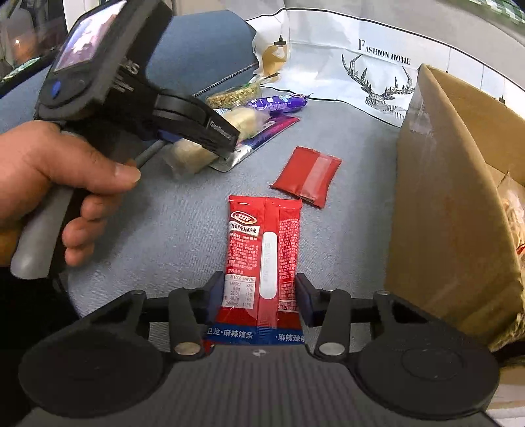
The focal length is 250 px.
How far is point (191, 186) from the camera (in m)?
0.25
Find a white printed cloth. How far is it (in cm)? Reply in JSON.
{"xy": [354, 66], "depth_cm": 43.7}
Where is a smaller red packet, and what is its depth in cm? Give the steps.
Pixel: (307, 176)
Endpoints: (285, 165), (330, 183)
Size in pixels = √((330 - 285)² + (183 - 165)²) = 48 px
Real size ≈ 5.1 cm
Depth = focal length · real size / size in pixels = 250 · 5.1 / 48 = 26.6 cm
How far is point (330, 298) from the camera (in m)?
0.09
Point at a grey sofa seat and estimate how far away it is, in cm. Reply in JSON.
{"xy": [157, 210], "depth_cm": 23.1}
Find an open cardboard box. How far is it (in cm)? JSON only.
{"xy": [453, 197], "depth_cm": 9.9}
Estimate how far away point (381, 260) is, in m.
0.20
